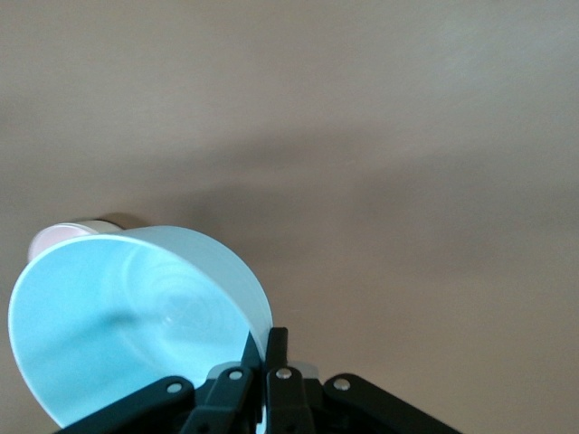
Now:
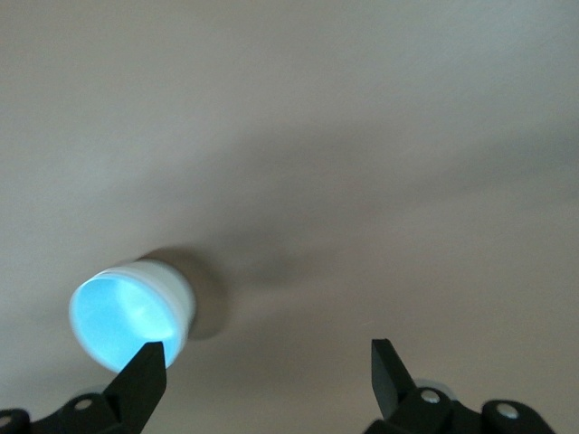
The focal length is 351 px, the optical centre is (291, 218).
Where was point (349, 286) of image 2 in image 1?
[282, 274]
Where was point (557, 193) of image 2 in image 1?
[465, 221]
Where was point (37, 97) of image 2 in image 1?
[22, 50]
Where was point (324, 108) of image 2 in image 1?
[282, 112]
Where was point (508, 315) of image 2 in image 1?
[414, 321]
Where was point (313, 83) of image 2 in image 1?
[275, 88]
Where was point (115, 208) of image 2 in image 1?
[81, 168]
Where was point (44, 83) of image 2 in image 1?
[31, 39]
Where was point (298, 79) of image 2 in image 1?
[263, 82]
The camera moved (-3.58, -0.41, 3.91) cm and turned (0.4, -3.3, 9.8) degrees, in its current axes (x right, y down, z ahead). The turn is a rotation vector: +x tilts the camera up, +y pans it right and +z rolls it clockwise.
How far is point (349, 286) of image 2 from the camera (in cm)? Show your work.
Same point in image 1: (282, 274)
Lens distortion: small
Without the rotation = (282, 274) rotated by (-0.4, 3.3, -9.8) degrees = (312, 276)
Parallax in x = 312 - 349 = -37 px
Pixels from centre = 312 - 291 = 21 px
Depth = (focal length * move right - pixels from centre * move ahead) / parallax = (351 * (-3.58) - 21 * 3.91) / (-37) = (-1256.58 - 82.11) / (-37) = -1338.69 / (-37) = 36.2 cm
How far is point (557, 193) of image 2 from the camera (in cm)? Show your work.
Same point in image 1: (465, 221)
Lens distortion: small
Without the rotation = (465, 221) rotated by (-0.4, 3.3, -9.8) degrees = (489, 191)
Parallax in x = 489 - 557 = -68 px
Pixels from centre = 489 - 291 = 198 px
Depth = (focal length * move right - pixels from centre * move ahead) / parallax = (351 * (-3.58) - 198 * 3.91) / (-68) = (-1256.58 - 774.18) / (-68) = -2030.76 / (-68) = 29.9 cm
